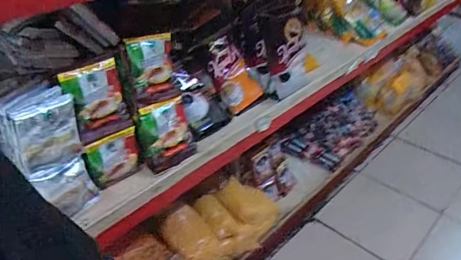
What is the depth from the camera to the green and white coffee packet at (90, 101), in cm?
60.6
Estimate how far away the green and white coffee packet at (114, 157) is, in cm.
64.6
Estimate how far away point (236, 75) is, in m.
0.826
